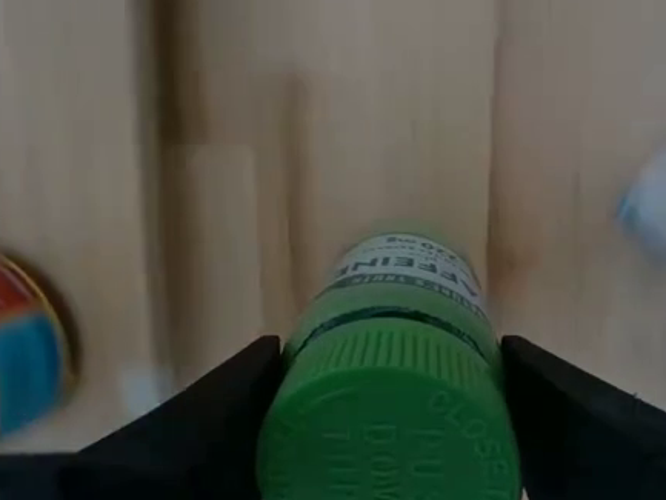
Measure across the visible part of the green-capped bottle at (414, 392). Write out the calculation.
Real size ≈ 3.7 cm
Endpoints: (277, 392), (502, 392)
Size in pixels = 502 - 277 = 225 px
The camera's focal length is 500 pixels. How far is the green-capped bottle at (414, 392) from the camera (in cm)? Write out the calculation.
Distance from the camera = focal length × real size / size in pixels = 500 × 3.7 / 225 = 8.2 cm
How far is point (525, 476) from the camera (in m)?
0.09
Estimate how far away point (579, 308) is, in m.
0.20
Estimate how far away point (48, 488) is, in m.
0.03
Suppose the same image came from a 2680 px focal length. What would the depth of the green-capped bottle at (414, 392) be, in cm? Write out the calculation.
Distance from the camera = focal length × real size / size in pixels = 2680 × 3.7 / 225 = 44.1 cm
